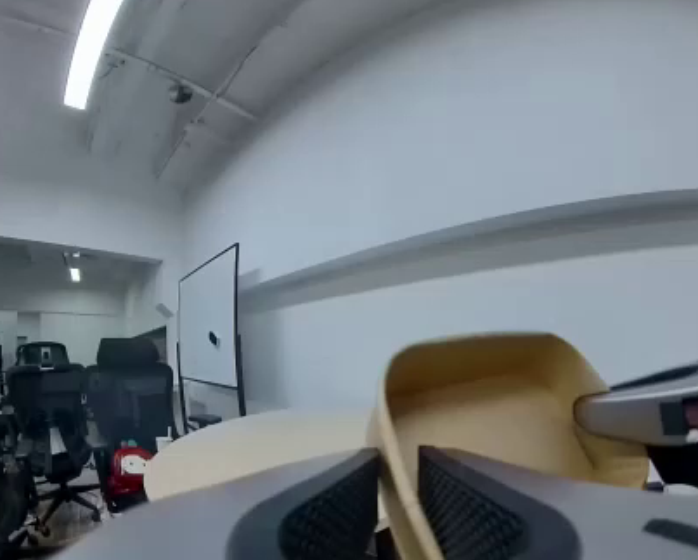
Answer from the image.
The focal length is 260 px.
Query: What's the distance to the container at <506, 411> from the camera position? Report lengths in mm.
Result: Around 124 mm
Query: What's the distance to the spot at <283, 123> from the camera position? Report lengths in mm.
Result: Around 1949 mm
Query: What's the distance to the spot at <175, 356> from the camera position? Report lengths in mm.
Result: Around 2692 mm
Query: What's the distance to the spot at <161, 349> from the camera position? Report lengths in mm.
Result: Around 3376 mm
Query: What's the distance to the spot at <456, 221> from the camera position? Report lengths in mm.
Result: Around 958 mm
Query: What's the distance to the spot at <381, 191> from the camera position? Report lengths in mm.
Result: Around 1218 mm
